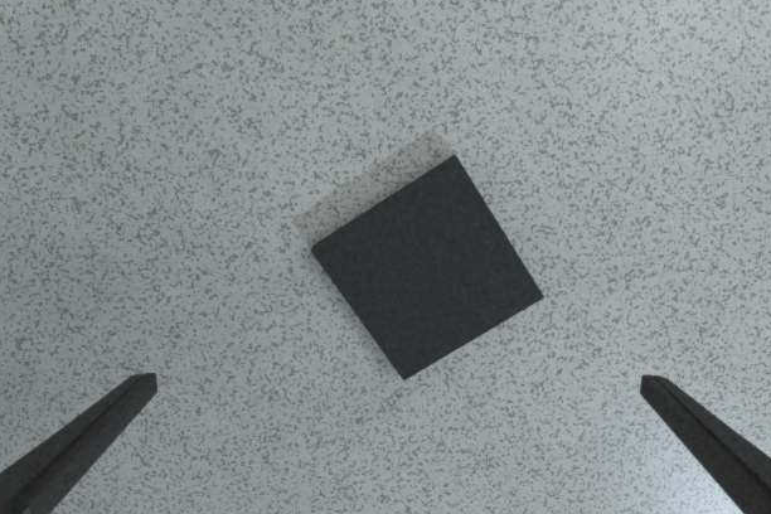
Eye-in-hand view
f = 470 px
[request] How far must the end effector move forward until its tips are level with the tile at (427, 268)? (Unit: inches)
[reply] approximately 2.9 in
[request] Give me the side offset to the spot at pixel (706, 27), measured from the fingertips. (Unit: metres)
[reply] right by 0.105 m
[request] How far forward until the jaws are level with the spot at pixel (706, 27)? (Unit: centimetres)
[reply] approximately 8.2 cm
